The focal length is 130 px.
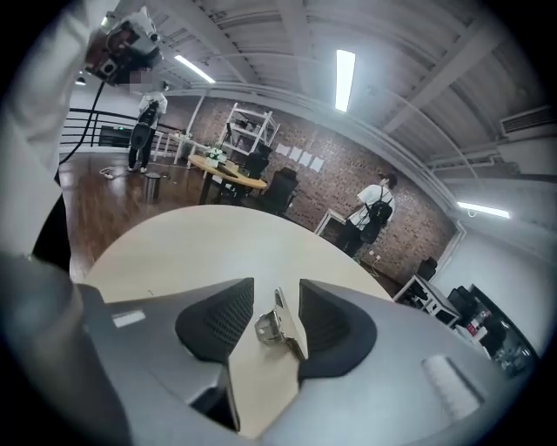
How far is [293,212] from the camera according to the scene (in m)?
2.549

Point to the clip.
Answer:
[280, 327]

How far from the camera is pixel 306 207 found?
2455mm

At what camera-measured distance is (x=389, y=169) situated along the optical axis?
1.823 meters

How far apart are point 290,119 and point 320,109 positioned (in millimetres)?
638

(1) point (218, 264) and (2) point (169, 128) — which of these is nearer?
(1) point (218, 264)

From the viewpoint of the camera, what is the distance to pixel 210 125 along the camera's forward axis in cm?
270.7

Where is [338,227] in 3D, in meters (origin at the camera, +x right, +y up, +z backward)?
(1.146, -0.101, -2.342)

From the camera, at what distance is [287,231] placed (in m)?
0.537

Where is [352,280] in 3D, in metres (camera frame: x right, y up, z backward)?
(0.273, -0.212, -0.413)

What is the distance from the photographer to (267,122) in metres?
1.875

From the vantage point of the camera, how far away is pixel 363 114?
1.557 metres

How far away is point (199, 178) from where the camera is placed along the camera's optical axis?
2.459 metres

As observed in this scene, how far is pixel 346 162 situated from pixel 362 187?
52.9 centimetres

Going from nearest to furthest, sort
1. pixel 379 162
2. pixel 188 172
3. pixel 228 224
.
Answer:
pixel 228 224 < pixel 379 162 < pixel 188 172

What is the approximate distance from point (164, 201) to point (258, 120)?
217.7 cm

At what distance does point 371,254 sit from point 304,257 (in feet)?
8.439

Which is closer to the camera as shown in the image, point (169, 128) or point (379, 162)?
point (379, 162)
